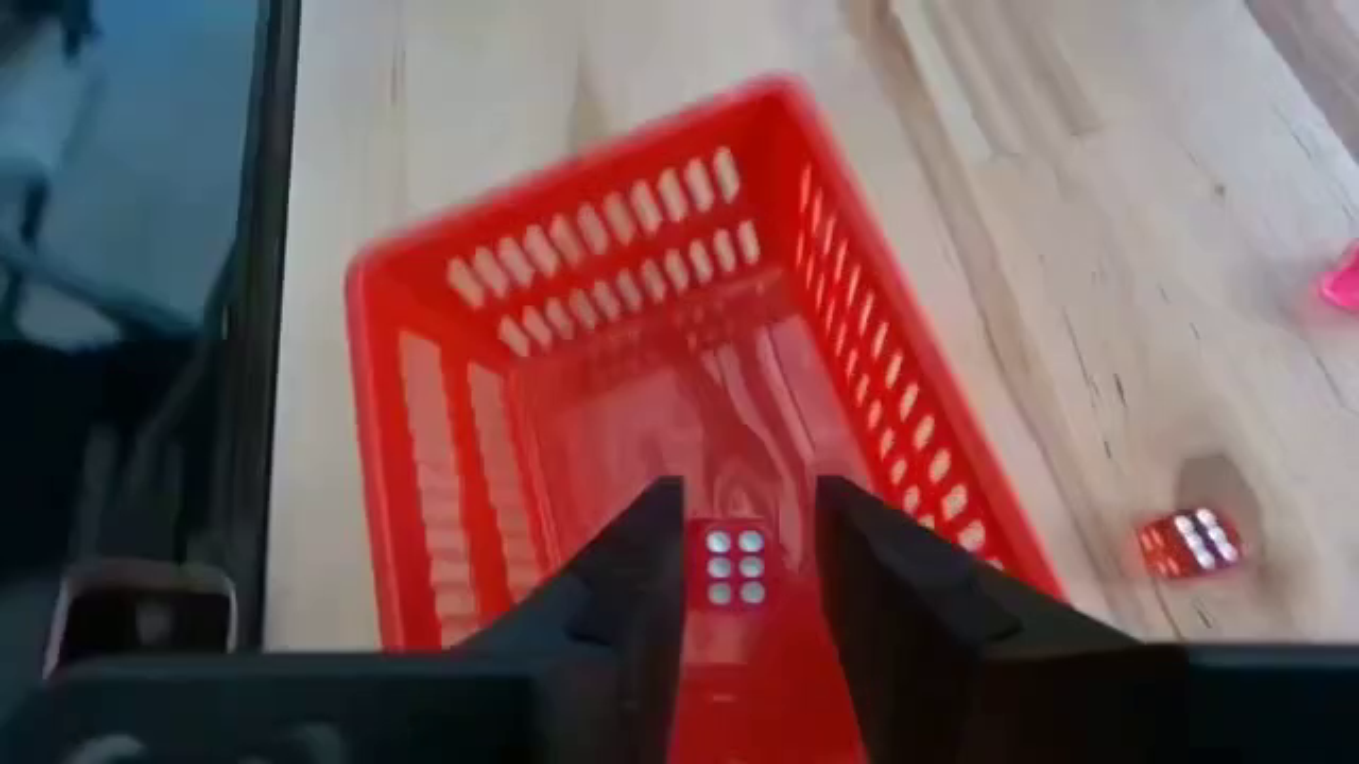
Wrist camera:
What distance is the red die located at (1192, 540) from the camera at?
About 0.141 metres.
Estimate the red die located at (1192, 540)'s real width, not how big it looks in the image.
About 0.012 metres.
